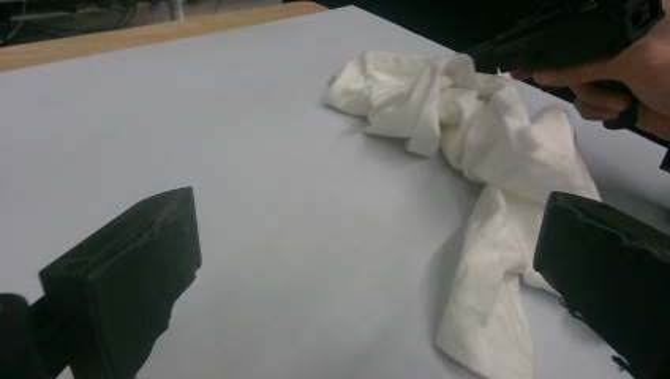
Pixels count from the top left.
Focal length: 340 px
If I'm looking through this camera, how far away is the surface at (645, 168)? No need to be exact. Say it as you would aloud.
Three hundred forty-two millimetres.
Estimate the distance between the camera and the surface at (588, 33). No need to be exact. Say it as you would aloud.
Two hundred twenty-two millimetres.
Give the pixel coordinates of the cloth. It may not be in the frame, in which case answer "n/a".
(474, 125)
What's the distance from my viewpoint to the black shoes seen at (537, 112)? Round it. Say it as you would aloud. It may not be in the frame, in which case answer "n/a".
n/a
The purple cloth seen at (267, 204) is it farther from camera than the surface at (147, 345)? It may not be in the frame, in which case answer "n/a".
n/a
